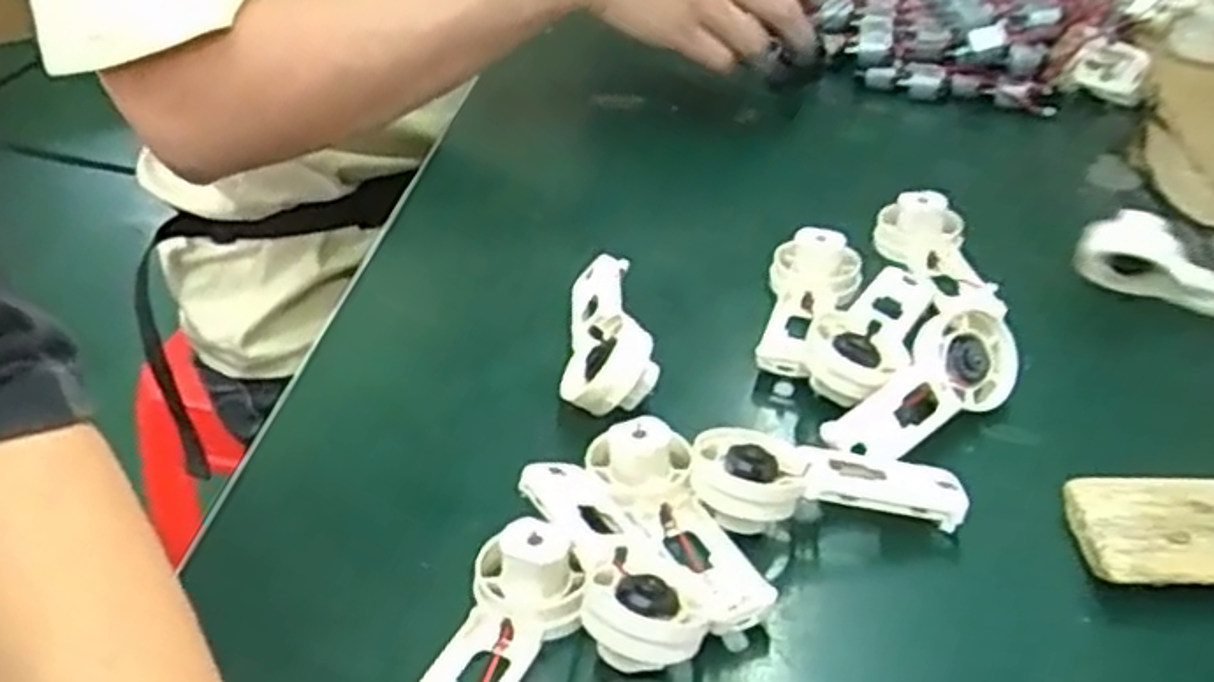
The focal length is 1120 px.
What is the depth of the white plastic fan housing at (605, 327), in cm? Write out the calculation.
Edges: (622, 258), (601, 416)
Actual span ≈ 6.5 cm
Span in pixels = sqrt((622 - 601)^2 + (416 - 258)^2) = 159 px
Distance from the camera = focal length * actual span / span in pixels = 1120 * 6.5 / 159 = 45.8 cm
